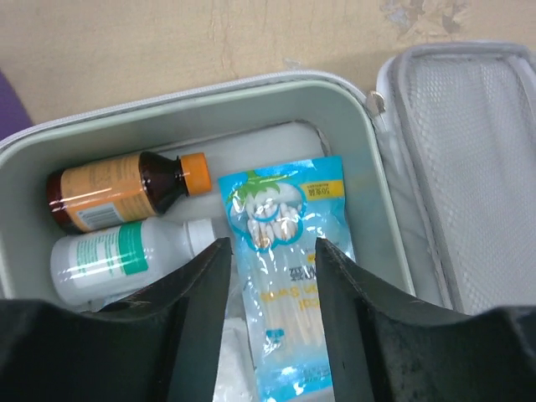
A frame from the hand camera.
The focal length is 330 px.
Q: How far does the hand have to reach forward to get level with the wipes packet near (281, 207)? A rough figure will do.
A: About 7 centimeters.
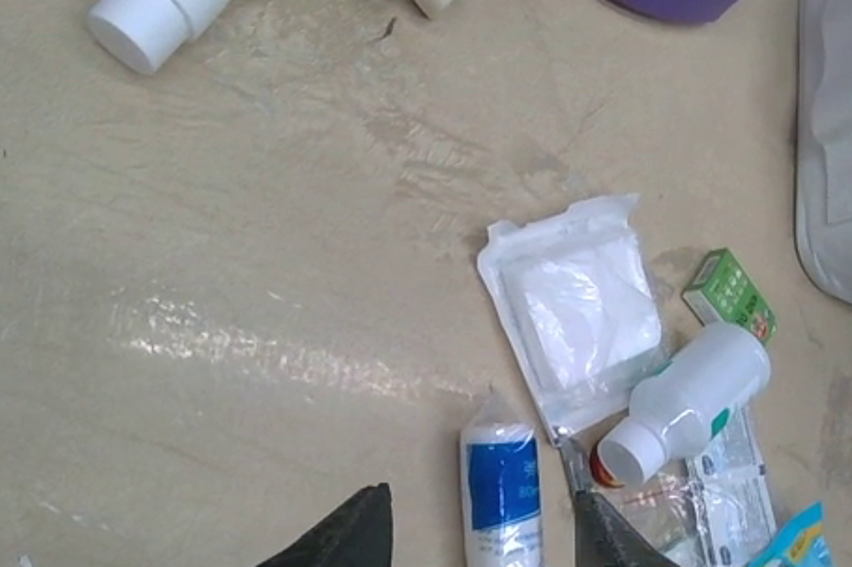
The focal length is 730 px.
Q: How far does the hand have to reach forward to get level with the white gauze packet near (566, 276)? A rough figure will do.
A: About 18 centimeters.
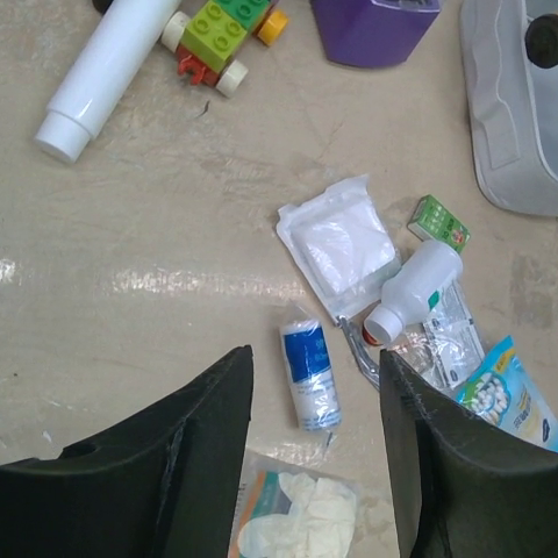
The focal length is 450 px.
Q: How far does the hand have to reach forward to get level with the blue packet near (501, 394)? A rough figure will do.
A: About 13 centimeters.
